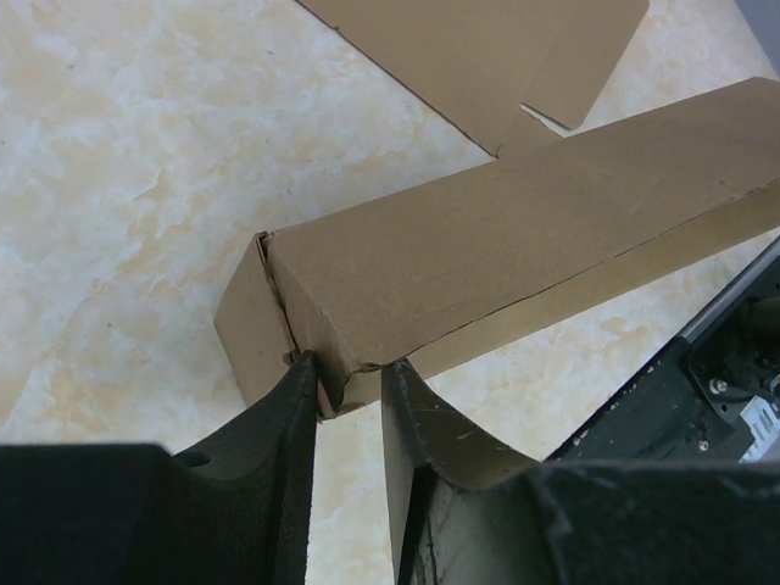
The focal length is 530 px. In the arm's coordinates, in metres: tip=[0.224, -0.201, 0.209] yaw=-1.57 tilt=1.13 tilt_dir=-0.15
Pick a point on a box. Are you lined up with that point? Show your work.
Box: at (449, 267)
Going straight down, the gripper lands at: (352, 360)
Gap right in the image ~ 0.025 m
Gap up in the image ~ 0.026 m
Image right, in the arm's axes = (cos(yaw), sin(yaw)) = (cos(-1.57), sin(-1.57)) = (0.001, -1.000)
Image up, in the arm's axes = (-sin(yaw), cos(yaw)) = (1.000, 0.001)
Move = gap right * image right + gap up * image up = 0.025 * (0.001, -1.000) + 0.026 * (1.000, 0.001) = (0.026, -0.025) m
New position = tip + move = (0.224, -0.201) + (0.026, -0.025) = (0.250, -0.226) m
Distance to move = sqrt(0.026**2 + (-0.025)**2) = 0.036 m
Lined up (within 0.02 m)? 0.036 >= 0.02, so no
